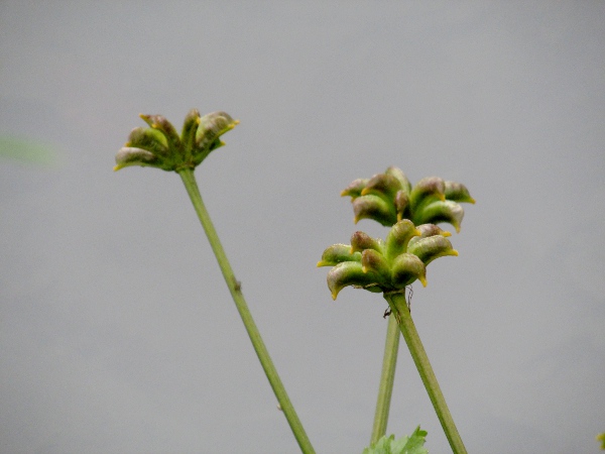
1. What's the distance to the green stem at x=386, y=379 from the camera position, in cm? A rough figure will do.
17 cm
